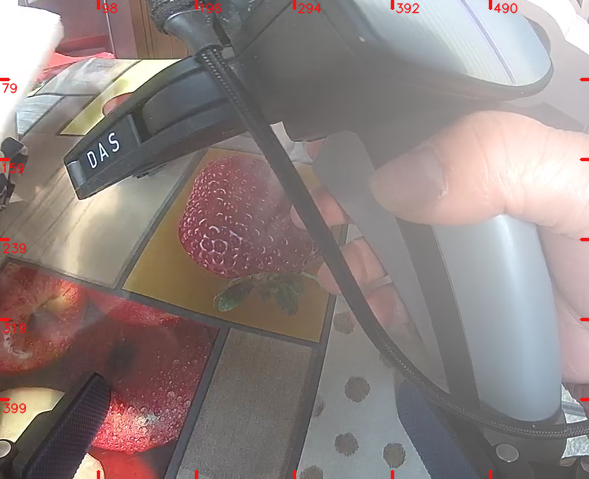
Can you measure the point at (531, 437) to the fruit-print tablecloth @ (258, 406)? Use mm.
From the point at (531, 437) to the fruit-print tablecloth @ (258, 406) it is 88 millimeters.

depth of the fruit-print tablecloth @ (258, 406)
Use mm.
The camera depth at the fruit-print tablecloth @ (258, 406) is 108 millimeters.

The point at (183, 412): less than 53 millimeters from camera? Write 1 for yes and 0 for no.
0

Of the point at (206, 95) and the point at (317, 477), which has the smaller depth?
Looking at the point at (206, 95) and the point at (317, 477), the camera sits closer to the point at (206, 95).

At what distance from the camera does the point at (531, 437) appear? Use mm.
The camera depth at the point at (531, 437) is 62 millimeters.

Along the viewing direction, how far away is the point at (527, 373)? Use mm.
Along the camera's viewing axis, the point at (527, 373) is 66 millimeters out.

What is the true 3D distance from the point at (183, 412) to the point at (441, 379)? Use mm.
Measured point to point, the point at (183, 412) and the point at (441, 379) are 84 millimeters apart.

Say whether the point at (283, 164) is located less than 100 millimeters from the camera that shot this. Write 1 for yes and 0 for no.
1

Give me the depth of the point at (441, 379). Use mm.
The image puts the point at (441, 379) at a depth of 85 millimeters.

